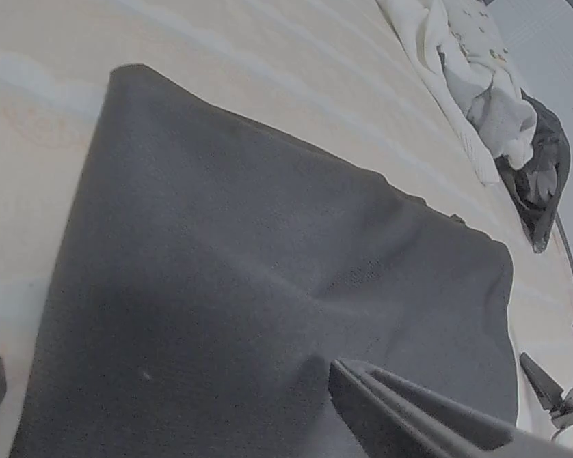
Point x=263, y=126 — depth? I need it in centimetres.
about 17.7 centimetres
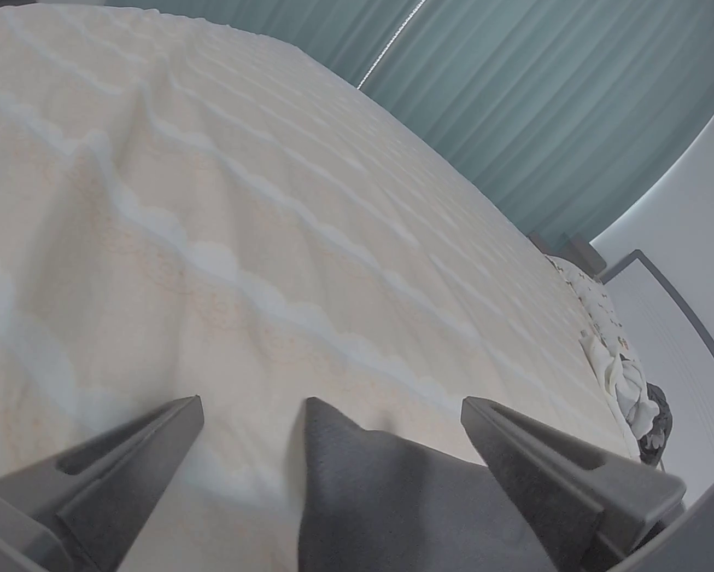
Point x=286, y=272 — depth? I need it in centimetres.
about 14.1 centimetres
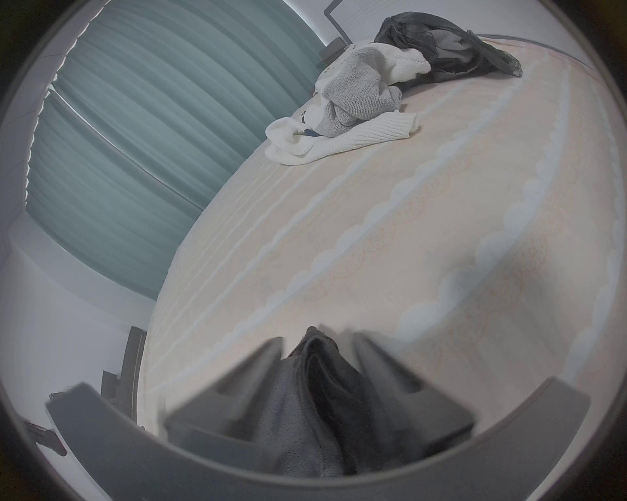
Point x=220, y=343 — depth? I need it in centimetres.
about 17.1 centimetres
